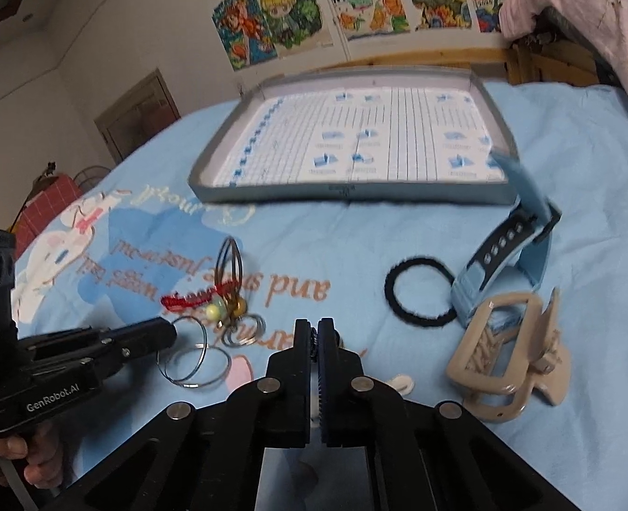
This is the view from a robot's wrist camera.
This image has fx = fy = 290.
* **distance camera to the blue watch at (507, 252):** 118mm.
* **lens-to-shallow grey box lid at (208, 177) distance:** 342mm.
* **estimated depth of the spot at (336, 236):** 234mm.
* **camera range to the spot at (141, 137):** 1643mm.
